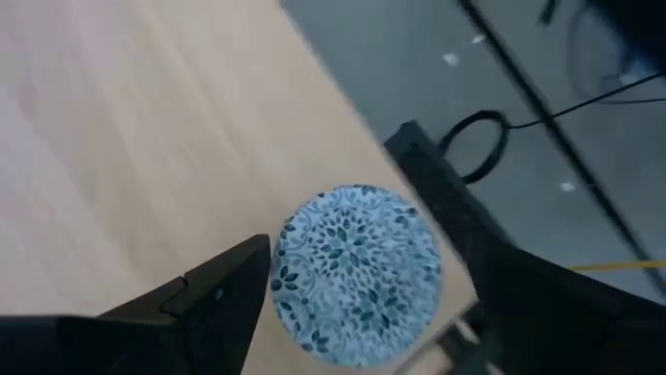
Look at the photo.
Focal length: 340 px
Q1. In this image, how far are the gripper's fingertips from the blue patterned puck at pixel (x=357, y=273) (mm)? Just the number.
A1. 10

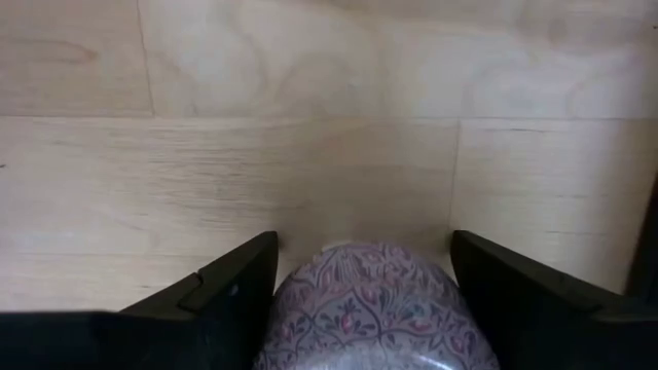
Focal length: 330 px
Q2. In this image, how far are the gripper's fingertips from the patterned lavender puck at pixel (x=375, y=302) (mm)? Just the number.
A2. 34

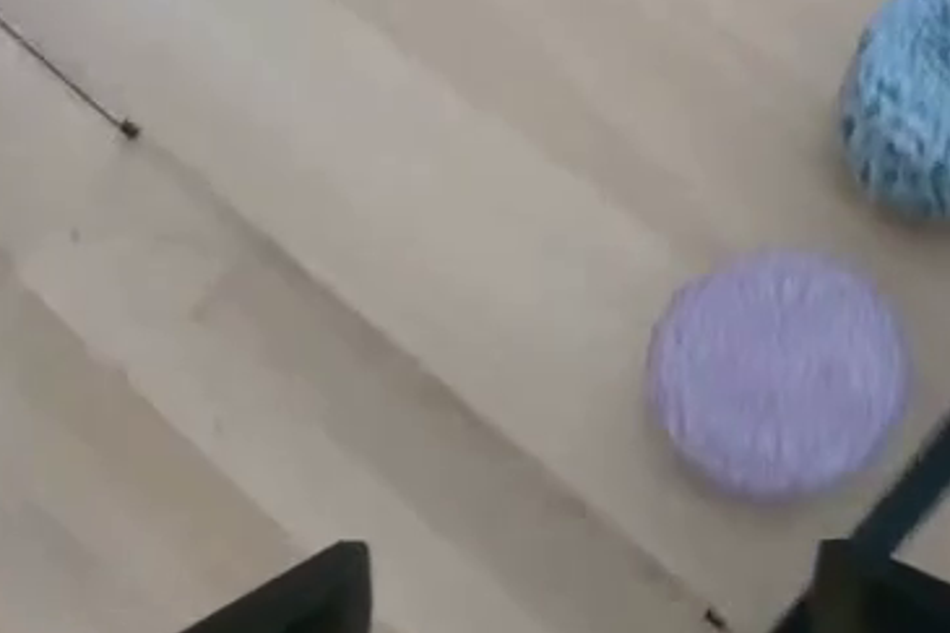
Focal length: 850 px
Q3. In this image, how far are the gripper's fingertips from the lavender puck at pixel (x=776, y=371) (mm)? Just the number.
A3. 115

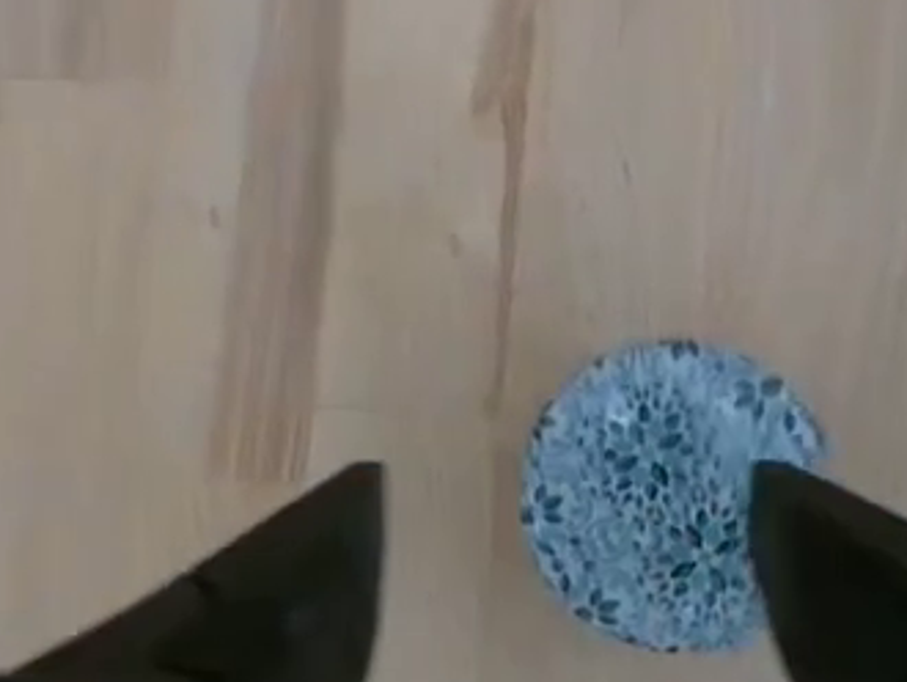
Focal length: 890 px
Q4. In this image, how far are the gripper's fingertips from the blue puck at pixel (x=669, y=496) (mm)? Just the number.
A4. 66

